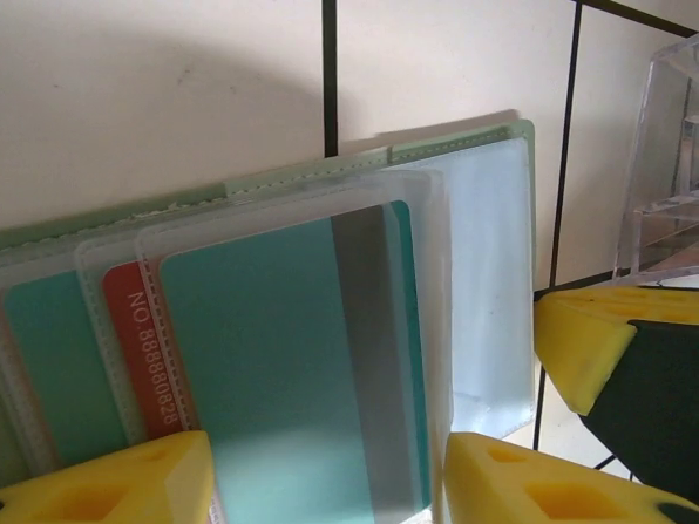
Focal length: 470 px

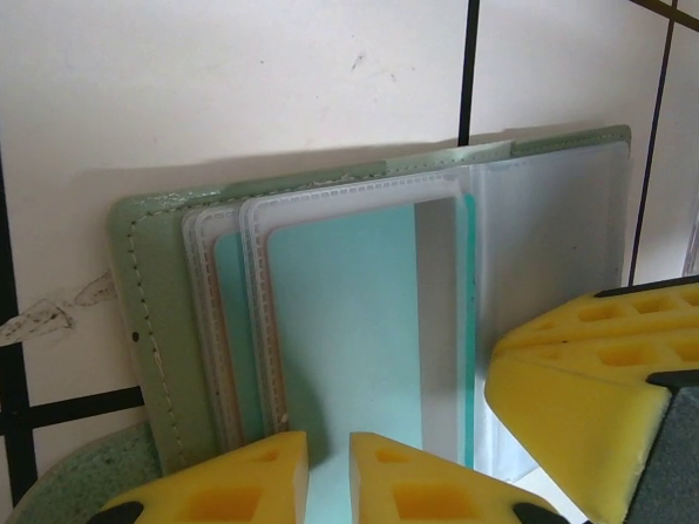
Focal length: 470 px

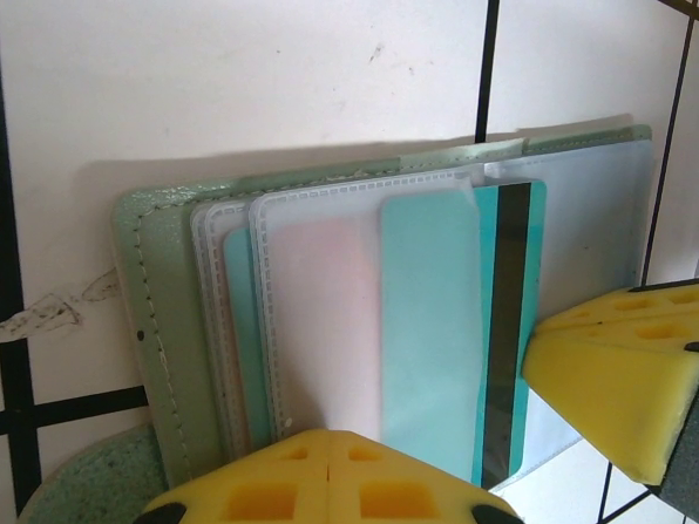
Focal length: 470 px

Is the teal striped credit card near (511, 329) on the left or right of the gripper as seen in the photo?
Right

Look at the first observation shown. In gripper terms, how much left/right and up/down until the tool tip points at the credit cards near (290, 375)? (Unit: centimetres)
Left by 0.8 cm, up by 1.1 cm

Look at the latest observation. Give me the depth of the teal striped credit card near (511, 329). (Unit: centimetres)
About 12.3 cm

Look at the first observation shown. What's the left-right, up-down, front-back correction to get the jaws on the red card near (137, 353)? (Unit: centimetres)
Left by 3.5 cm, up by 2.3 cm, forward by 0.1 cm

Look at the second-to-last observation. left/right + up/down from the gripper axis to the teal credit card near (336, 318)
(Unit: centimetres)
Right by 0.2 cm, up by 2.3 cm

